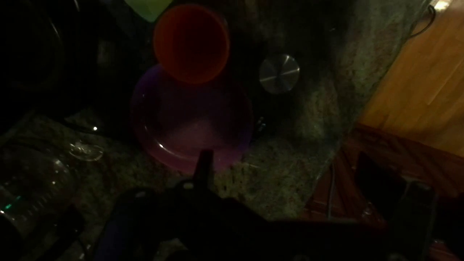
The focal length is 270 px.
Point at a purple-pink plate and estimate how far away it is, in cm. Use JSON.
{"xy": [190, 119], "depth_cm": 42.5}
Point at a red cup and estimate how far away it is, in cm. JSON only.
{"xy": [190, 33], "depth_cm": 29.4}
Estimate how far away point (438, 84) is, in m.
1.28
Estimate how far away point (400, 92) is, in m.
1.33
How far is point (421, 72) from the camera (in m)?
1.26
